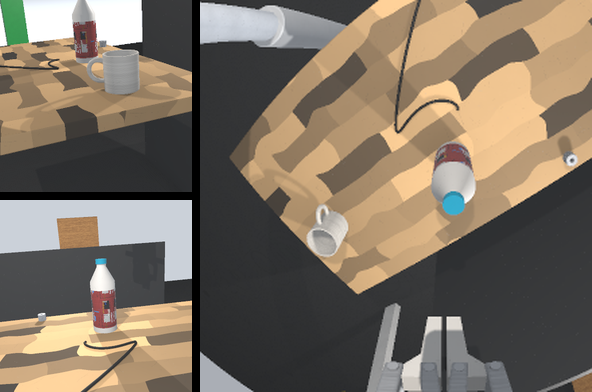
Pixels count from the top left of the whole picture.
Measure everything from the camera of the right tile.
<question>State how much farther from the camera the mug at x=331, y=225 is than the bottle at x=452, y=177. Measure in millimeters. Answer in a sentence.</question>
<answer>Compared with the bottle at x=452, y=177, the mug at x=331, y=225 is farther from the lens by 207 mm.</answer>
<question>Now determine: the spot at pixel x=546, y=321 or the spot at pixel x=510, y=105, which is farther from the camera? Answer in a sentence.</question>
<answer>When the spot at pixel x=546, y=321 and the spot at pixel x=510, y=105 are compared by camera distance, the farther is the spot at pixel x=546, y=321.</answer>
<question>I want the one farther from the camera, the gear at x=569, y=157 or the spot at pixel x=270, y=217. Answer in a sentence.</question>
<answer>Seen from the camera, of the gear at x=569, y=157 and the spot at pixel x=270, y=217 the further one is the spot at pixel x=270, y=217.</answer>
